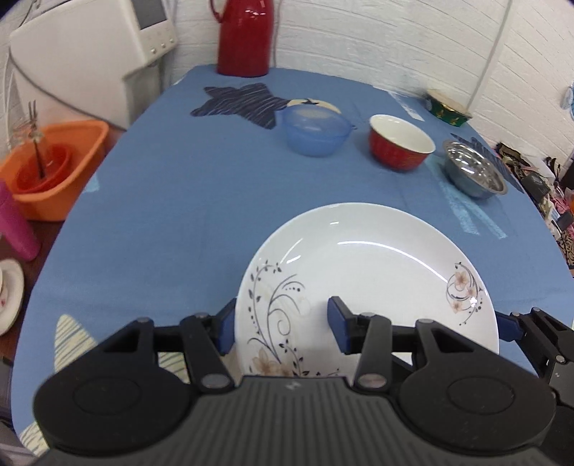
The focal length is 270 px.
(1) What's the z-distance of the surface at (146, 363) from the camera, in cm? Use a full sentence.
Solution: The surface at (146, 363) sits 5.9 cm from the camera.
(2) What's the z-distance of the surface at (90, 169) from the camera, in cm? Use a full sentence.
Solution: The surface at (90, 169) sits 42.4 cm from the camera.
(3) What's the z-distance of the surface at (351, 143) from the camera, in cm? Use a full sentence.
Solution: The surface at (351, 143) sits 40.6 cm from the camera.
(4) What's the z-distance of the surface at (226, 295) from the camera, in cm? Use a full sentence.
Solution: The surface at (226, 295) sits 21.5 cm from the camera.
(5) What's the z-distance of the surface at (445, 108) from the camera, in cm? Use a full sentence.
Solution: The surface at (445, 108) sits 58.8 cm from the camera.
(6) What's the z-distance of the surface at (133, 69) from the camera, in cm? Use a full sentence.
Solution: The surface at (133, 69) sits 40.4 cm from the camera.
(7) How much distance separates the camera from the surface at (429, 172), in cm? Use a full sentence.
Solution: Along the camera's viewing axis, the surface at (429, 172) is 40.3 cm out.
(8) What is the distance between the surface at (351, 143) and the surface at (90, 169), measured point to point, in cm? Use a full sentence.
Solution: From the surface at (351, 143) to the surface at (90, 169) it is 52.0 cm.
